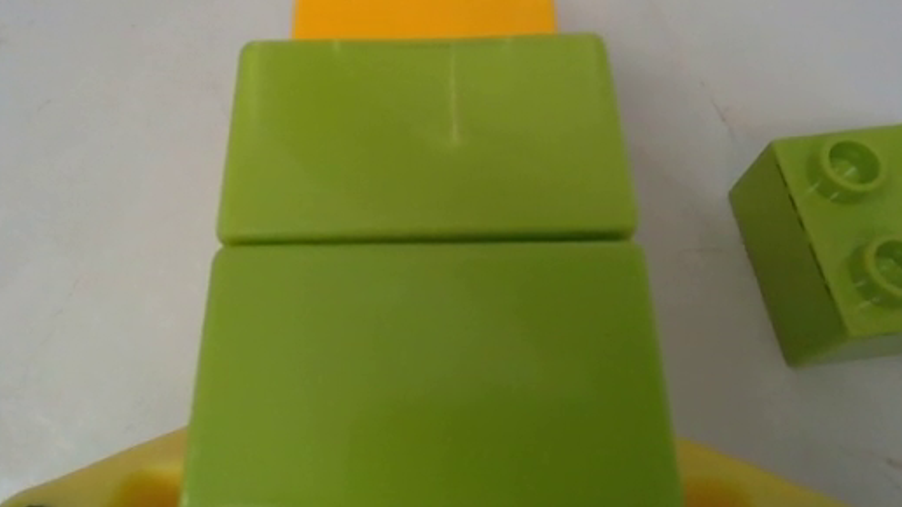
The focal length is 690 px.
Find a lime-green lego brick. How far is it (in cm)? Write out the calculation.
Position in the image: (481, 138)
Opposite edges: (229, 142), (621, 135)
Span in the image = √((621 - 229)² + (142 - 135)²) = 392 px
Actual span ≈ 3.7 cm
Distance = focal length × actual span / span in the image = 690 × 3.7 / 392 = 6.5 cm
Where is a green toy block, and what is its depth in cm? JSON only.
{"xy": [862, 222], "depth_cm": 9.9}
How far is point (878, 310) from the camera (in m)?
0.093
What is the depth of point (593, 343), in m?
0.056
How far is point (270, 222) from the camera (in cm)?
6.1
